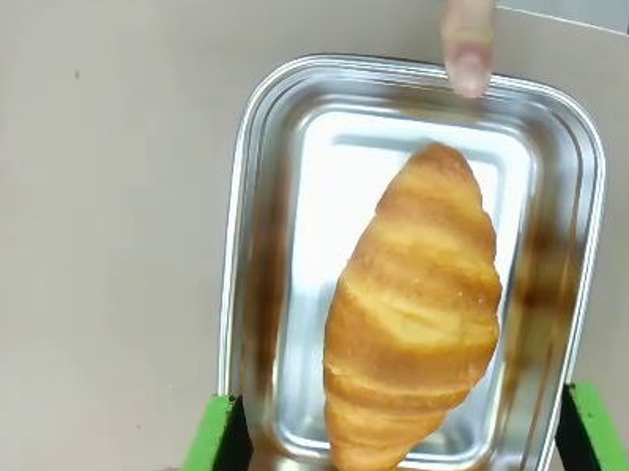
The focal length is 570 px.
What is the depth value of the spot at pixel (404,467)? Give it in meters. Return JSON.

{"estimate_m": 0.251}

Say whether the spot at pixel (164,364) sits closer to the lens than the croissant near (413,309) does. Return JSON.

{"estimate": false}

At what distance from the camera does the spot at pixel (182,77) appear? Give it in meters. Return JSON.

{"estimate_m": 0.244}

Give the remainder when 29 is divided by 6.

Five

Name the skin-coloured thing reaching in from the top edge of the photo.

A person's finger

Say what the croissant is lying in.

A shiny metal tray

Compute the depth of the spot at pixel (130,222) in camera coordinates. Give it in meters. Return JSON.

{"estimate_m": 0.257}

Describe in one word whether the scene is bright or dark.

Bright

